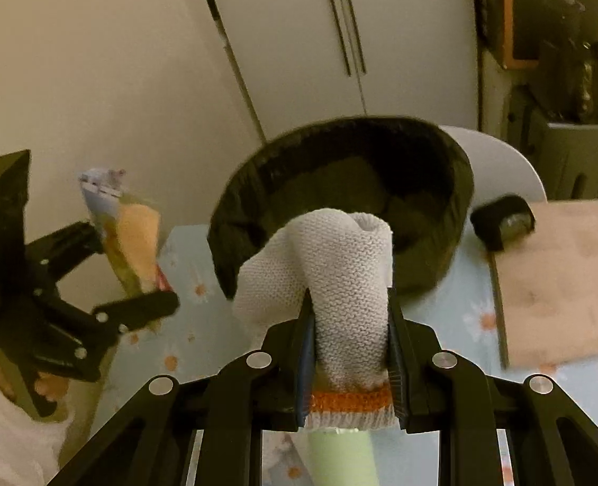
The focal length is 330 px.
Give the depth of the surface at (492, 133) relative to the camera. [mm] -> 1104 mm
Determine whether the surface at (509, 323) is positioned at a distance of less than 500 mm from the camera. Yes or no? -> yes
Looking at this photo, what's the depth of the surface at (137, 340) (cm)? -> 49.0 cm
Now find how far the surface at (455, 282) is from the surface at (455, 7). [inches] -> 42.7 in
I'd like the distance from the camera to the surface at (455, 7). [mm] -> 856 mm
